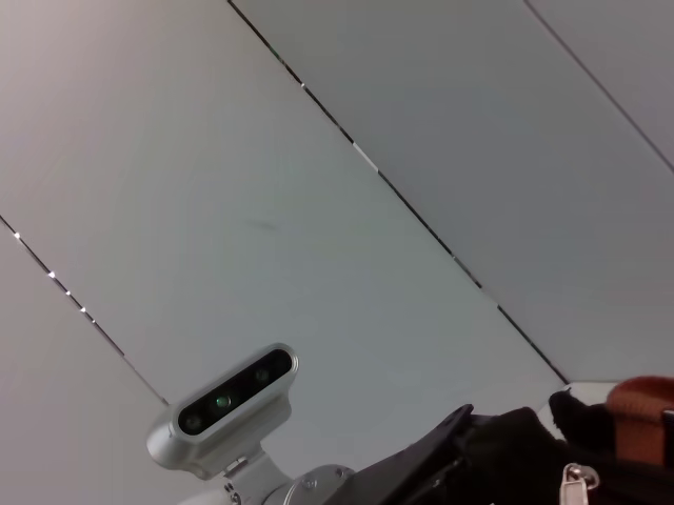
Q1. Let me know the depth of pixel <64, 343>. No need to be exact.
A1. Roughly 30 inches.

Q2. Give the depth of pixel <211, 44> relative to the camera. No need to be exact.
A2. Roughly 33 inches.

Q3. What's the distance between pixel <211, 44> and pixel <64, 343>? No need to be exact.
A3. Roughly 16 inches.

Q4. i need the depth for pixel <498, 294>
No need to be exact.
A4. Roughly 33 inches.

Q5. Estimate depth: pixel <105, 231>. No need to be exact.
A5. Roughly 31 inches.

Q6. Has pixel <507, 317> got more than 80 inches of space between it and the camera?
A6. No.

